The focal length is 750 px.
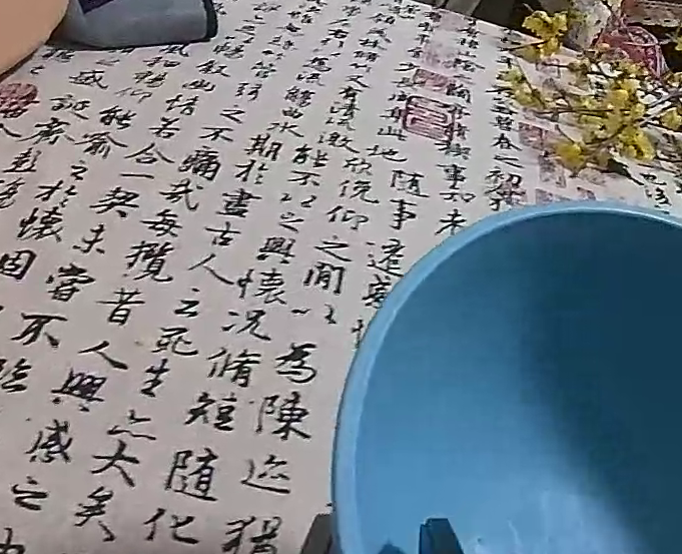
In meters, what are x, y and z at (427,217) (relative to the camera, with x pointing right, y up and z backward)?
(0.048, 0.034, -0.422)

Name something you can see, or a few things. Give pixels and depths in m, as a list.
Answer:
- large blue bowl [633, 406]: 0.191 m

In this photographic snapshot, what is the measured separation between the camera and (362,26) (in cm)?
61.0

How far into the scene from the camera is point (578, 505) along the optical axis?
0.189m

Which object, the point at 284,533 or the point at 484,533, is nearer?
the point at 484,533

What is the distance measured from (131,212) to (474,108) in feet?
0.903

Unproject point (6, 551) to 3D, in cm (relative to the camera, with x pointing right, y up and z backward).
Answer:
(-12.0, -9.4, -23.4)

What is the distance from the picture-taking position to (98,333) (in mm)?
315

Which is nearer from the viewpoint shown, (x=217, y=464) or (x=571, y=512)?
(x=571, y=512)

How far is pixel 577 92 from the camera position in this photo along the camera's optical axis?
1.952 ft

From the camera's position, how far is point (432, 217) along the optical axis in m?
0.423

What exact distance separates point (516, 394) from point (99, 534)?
0.515 ft

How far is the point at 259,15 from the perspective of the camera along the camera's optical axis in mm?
588

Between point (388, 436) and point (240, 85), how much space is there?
385 millimetres

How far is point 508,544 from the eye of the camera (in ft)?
0.587

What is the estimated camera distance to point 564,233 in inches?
6.76

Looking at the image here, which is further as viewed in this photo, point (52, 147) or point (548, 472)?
point (52, 147)

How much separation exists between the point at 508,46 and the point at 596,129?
166 millimetres
